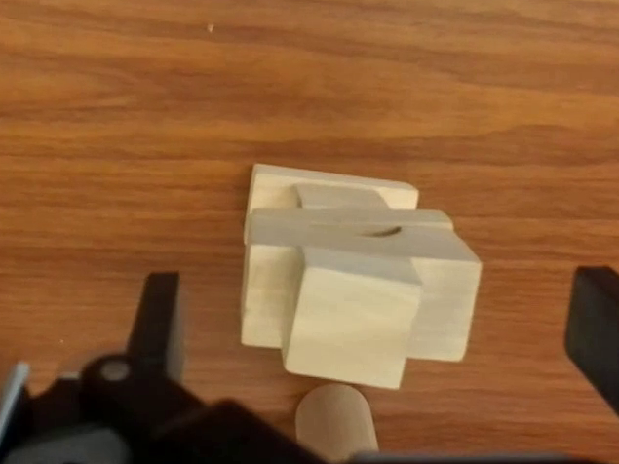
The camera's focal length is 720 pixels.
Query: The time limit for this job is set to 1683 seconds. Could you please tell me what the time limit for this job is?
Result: The time limit for this job is 1683 seconds.
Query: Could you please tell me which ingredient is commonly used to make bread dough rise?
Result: Yeast
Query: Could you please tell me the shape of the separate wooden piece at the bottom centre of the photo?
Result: Rounded at the end, like a cylinder
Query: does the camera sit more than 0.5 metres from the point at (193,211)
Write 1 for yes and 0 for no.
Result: 0
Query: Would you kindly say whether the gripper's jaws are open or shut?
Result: Open
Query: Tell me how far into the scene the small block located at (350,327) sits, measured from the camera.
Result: 0.184 metres
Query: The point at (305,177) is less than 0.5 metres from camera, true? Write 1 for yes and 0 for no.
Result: 1
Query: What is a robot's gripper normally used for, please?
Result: Grasping and holding objects
